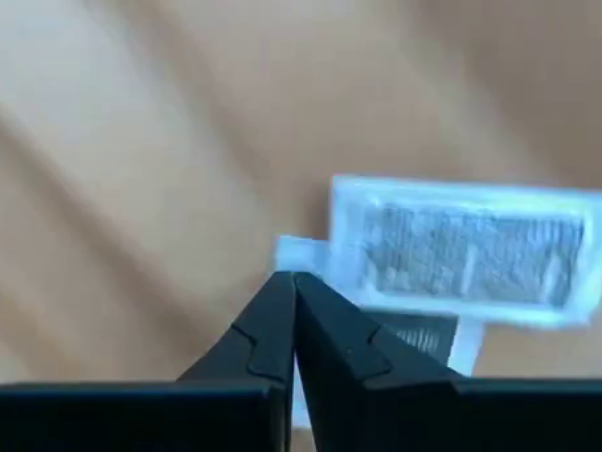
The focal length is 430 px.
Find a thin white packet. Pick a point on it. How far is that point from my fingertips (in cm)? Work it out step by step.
Where the fingertips would meet: pixel (299, 287), depth ≈ 10.9 cm
Thin white packet: pixel (470, 251), depth ≈ 10.7 cm
Ahead = object depth - fingertip depth = 10.7 - 10.9 = -0.2 cm
Right of the fingertips ≈ 4.3 cm
Down from the fingertips ≈ -0.9 cm
Straight-line distance = √(ahead² + right² + down²) = √((-0.2)² + 4.3² + (-0.9)²) = 4.4 cm
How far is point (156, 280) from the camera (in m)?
0.134
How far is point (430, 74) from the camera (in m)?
0.101
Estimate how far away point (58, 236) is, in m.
0.132
